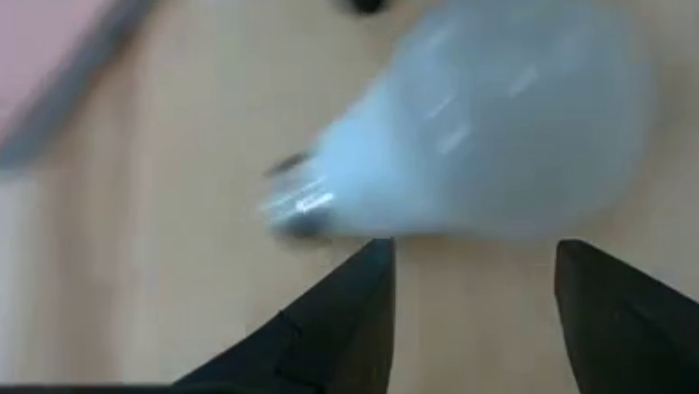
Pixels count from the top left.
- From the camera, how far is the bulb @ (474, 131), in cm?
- 11.0cm
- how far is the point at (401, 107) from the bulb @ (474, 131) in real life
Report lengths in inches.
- 0.6in
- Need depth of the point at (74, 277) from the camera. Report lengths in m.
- 0.201m
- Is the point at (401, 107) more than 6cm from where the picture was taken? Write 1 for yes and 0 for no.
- 1
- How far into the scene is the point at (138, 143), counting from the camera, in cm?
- 20.5cm
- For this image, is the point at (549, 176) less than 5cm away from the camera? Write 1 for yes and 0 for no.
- 0
